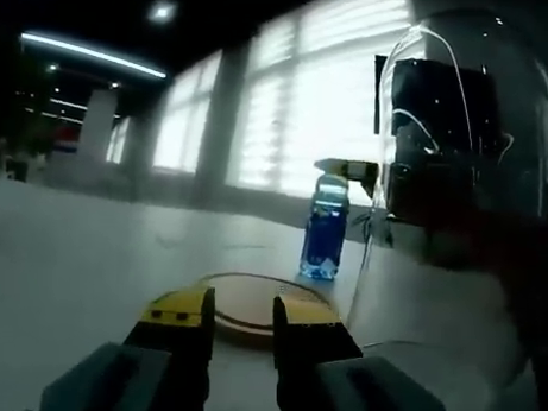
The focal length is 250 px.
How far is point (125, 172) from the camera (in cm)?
104.5
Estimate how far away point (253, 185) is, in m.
2.150
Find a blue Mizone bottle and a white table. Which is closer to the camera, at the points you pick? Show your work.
Blue Mizone bottle: at (326, 229), depth ≈ 40.9 cm
White table: at (46, 265), depth ≈ 21.6 cm
Compare the depths: 21.6 < 40.9
Closer to the camera: white table
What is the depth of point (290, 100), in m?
2.017
